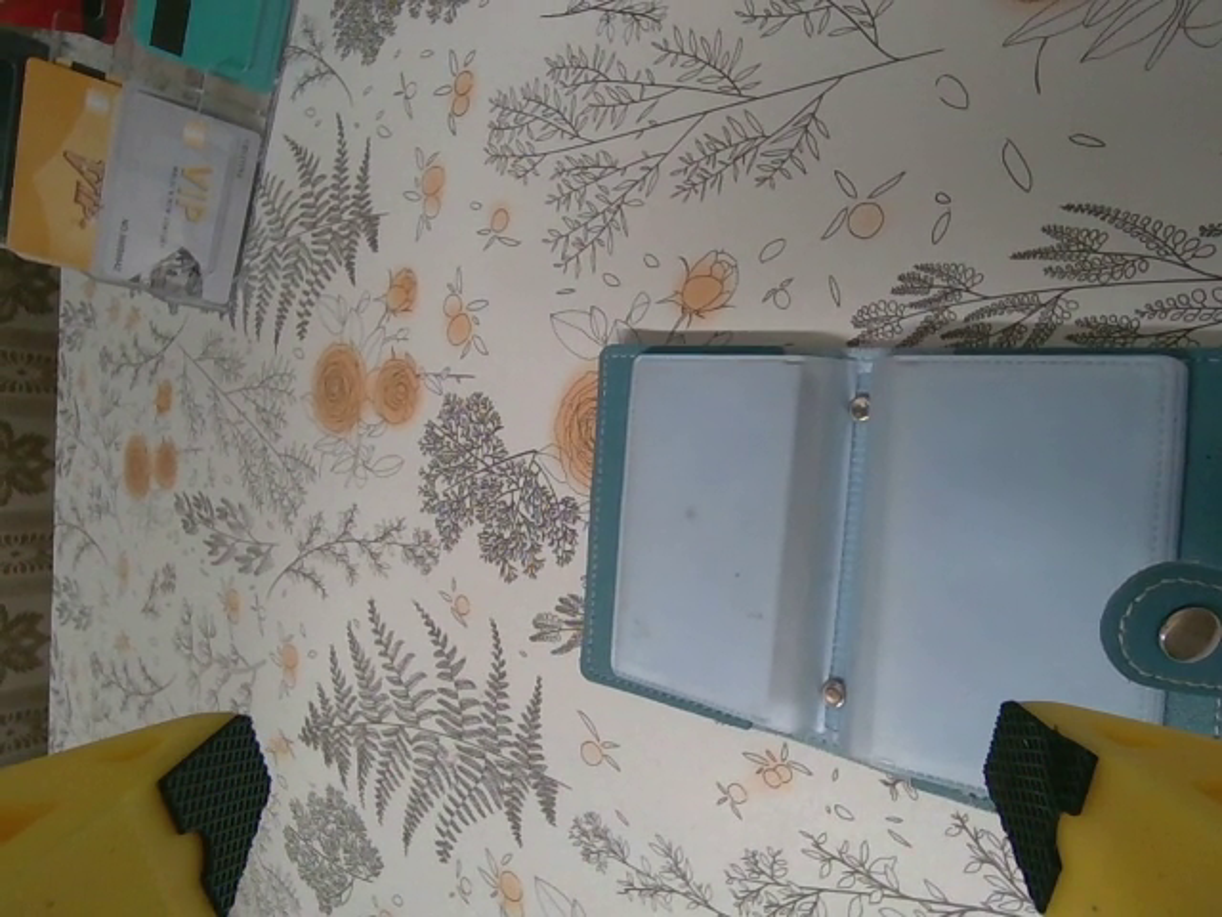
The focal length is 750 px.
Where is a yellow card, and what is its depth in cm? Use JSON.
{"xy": [58, 161], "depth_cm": 33.4}
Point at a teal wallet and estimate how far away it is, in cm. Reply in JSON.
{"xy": [898, 537], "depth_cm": 17.5}
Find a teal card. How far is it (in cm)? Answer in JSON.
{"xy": [212, 29], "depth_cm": 33.3}
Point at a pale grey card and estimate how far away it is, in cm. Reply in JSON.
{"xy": [182, 201], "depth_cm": 35.4}
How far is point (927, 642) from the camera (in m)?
0.17
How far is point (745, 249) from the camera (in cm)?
20.8
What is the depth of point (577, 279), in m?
0.24
